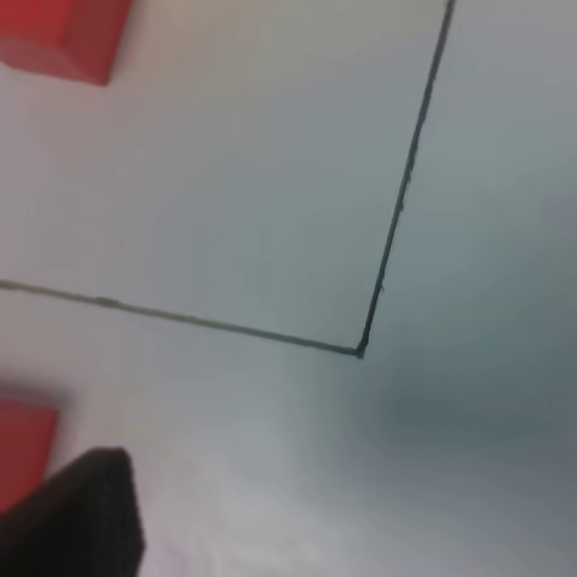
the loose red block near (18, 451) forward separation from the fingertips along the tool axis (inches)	5
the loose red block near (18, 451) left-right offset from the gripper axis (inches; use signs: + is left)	+5
